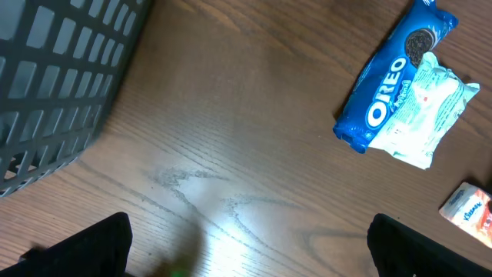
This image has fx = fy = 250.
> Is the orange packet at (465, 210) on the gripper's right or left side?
right
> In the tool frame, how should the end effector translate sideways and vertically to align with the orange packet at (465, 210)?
right 28.5 centimeters, down 15.3 centimeters
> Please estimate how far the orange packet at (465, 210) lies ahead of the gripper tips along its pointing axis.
17.9 centimeters
